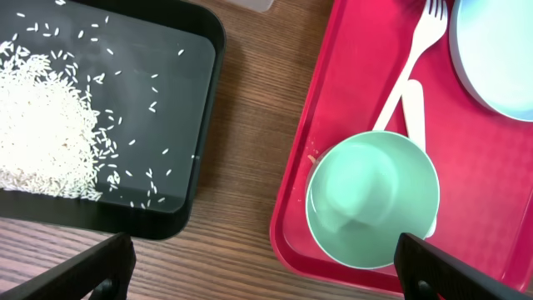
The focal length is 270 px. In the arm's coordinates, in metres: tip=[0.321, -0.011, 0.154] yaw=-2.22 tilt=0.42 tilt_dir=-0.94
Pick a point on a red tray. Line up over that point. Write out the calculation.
Red tray: at (480, 142)
Going straight down, the gripper lands at: (244, 175)
Offset right in the image ≈ 0.254 m
Offset up in the image ≈ 0.034 m
Image right, in the arm's axes = (cos(yaw), sin(yaw)) = (cos(-2.22), sin(-2.22)) = (-0.605, -0.797)
Image up, in the arm's axes = (-sin(yaw), cos(yaw)) = (0.797, -0.605)
Move = offset right * image right + offset up * image up = 0.254 * (-0.605, -0.797) + 0.034 * (0.797, -0.605) = (-0.127, -0.223) m
Goal = tip + move = (0.321, -0.011) + (-0.127, -0.223) = (0.194, -0.234) m
Distance to move = sqrt((-0.127)^2 + (-0.223)^2) = 0.257 m
Lined up already (within 0.02 m)? 0.257 >= 0.02, so no
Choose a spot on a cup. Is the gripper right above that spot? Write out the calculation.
Cup: at (372, 196)
Going straight down, the gripper lands at: (244, 175)
Offset right in the image ≈ 0.130 m
Offset up in the image ≈ -0.021 m
Image right, in the arm's axes = (cos(yaw), sin(yaw)) = (cos(-2.22), sin(-2.22)) = (-0.605, -0.797)
Image up, in the arm's axes = (-sin(yaw), cos(yaw)) = (0.797, -0.605)
Move = offset right * image right + offset up * image up = 0.130 * (-0.605, -0.797) + (-0.021) * (0.797, -0.605) = (-0.095, -0.091) m
Goal = tip + move = (0.321, -0.011) + (-0.095, -0.091) = (0.226, -0.102) m
Distance to move = sqrt((-0.095)^2 + (-0.091)^2) = 0.132 m
Lined up (within 0.02 m)? 0.132 >= 0.02, so no
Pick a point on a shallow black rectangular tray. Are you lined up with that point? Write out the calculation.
Shallow black rectangular tray: at (108, 216)
Going straight down, the gripper lands at: (244, 175)
Offset right in the image ≈ -0.116 m
Offset up in the image ≈ -0.032 m
Image right, in the arm's axes = (cos(yaw), sin(yaw)) = (cos(-2.22), sin(-2.22)) = (-0.605, -0.797)
Image up, in the arm's axes = (-sin(yaw), cos(yaw)) = (0.797, -0.605)
Move = offset right * image right + offset up * image up = -0.116 * (-0.605, -0.797) + (-0.032) * (0.797, -0.605) = (0.045, 0.112) m
Goal = tip + move = (0.321, -0.011) + (0.045, 0.112) = (0.366, 0.101) m
Distance to move = sqrt(0.045^2 + 0.112^2) = 0.121 m
Lined up (within 0.02 m)? 0.121 >= 0.02, so no
